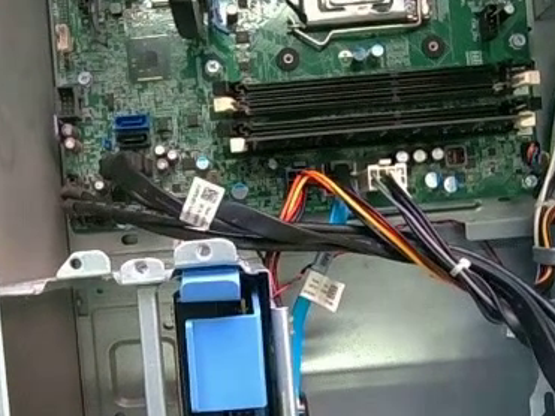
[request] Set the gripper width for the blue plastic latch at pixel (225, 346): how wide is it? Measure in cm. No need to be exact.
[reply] 2 cm
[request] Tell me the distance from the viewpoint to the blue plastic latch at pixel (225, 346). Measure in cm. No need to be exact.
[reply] 16 cm
